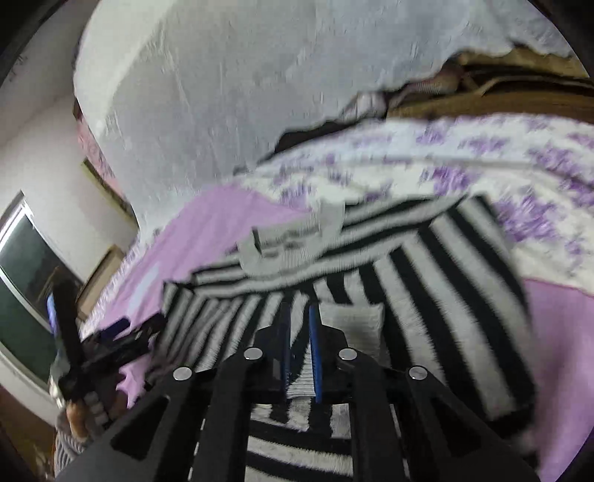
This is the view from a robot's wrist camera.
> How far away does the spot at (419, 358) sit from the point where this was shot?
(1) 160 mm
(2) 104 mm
2
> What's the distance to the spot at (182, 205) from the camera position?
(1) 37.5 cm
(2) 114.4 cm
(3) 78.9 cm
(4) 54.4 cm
3
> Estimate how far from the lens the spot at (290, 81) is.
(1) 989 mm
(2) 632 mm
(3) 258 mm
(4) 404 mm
4
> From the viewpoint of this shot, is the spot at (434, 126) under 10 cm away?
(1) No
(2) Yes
1
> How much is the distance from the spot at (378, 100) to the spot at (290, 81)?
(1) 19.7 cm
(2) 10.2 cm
1
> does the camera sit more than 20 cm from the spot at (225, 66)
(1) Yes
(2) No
1
